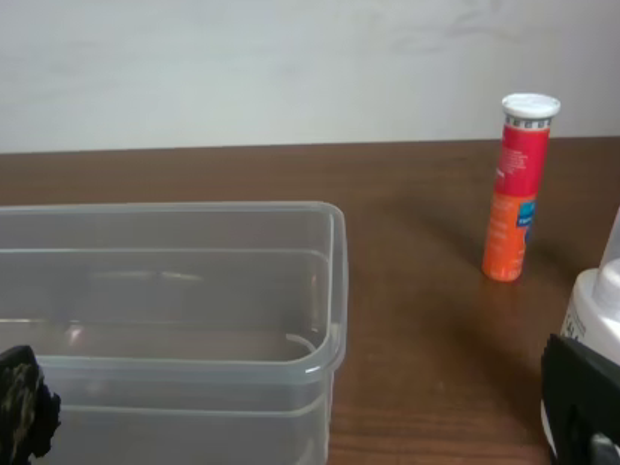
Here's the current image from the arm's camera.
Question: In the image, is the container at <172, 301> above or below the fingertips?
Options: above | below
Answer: above

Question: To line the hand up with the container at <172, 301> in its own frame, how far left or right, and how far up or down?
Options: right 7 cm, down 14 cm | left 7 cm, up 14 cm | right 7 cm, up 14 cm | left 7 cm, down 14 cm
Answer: left 7 cm, down 14 cm

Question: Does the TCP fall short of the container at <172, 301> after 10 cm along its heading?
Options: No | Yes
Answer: Yes

